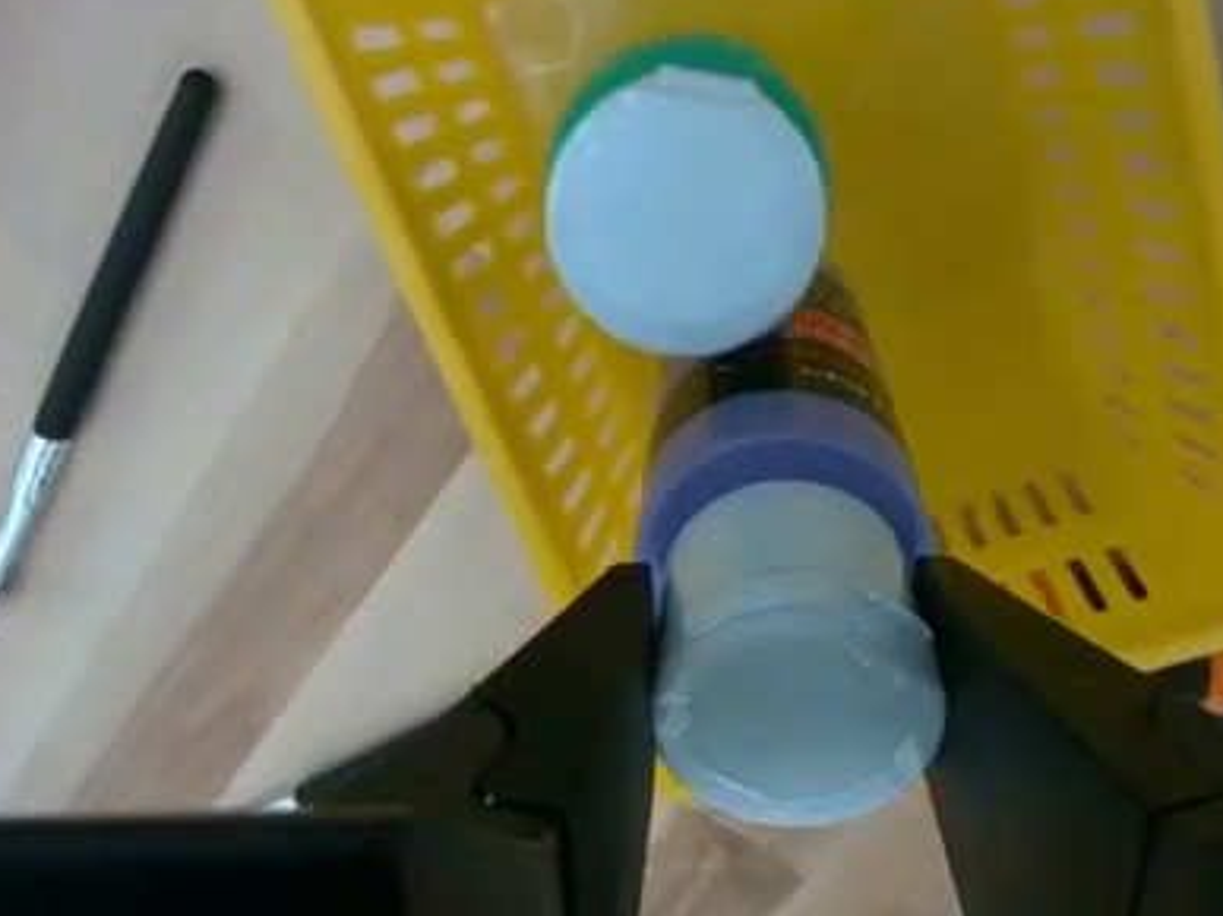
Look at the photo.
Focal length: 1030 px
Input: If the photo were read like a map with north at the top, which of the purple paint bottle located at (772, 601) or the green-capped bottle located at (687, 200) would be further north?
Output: The green-capped bottle
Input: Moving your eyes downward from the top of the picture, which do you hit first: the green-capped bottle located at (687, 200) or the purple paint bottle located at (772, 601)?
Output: The green-capped bottle
